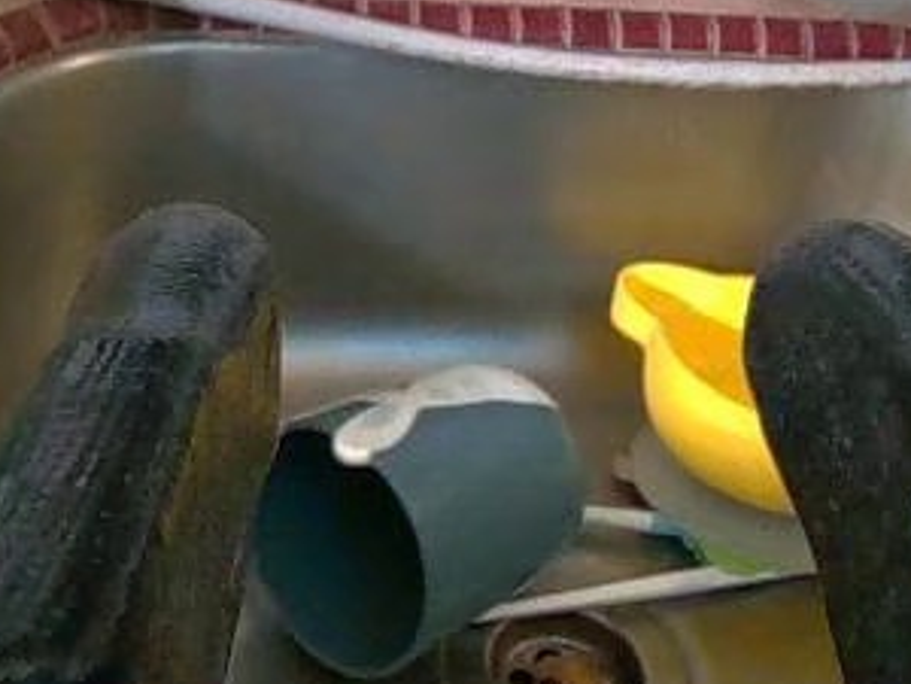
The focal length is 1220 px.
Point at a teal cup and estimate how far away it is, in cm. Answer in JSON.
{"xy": [411, 500], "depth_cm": 35.3}
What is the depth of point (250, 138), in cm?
45.6
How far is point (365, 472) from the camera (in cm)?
37.1
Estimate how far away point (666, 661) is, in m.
0.420
